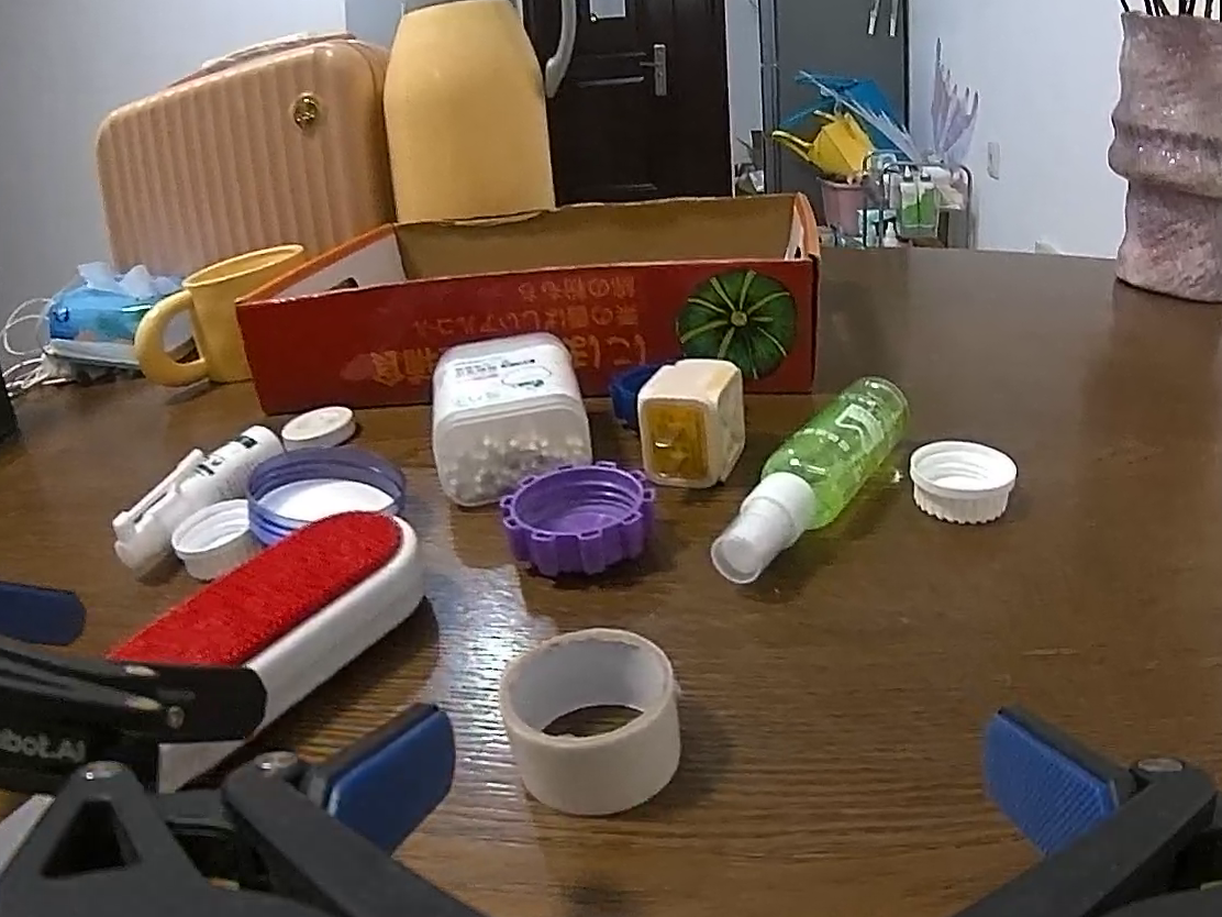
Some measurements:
If the purple cap at [576, 517] were picked up and set down at the green spray bottle, it would have traveled across the image to the right.
If the green spray bottle were picked up and set down at the white tape roll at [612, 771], it would have traveled across the image to the left.
the white cap at [777, 512] is the destination; in depth from the camera, the white tape roll goes farther
In this shot, the vertical image direction of the white tape roll with respect to the white cap at [777, 512] is down.
If the robot picked up the purple cap at [576, 517], it would carry it to the white cap at [777, 512] by moving it to the right in the frame.
Vertical direction of the white tape roll from the purple cap at [576, 517] in the frame: down
the white tape roll is the destination; in depth from the camera, the green spray bottle goes closer
Vertical direction of the white tape roll from the green spray bottle in the frame: down
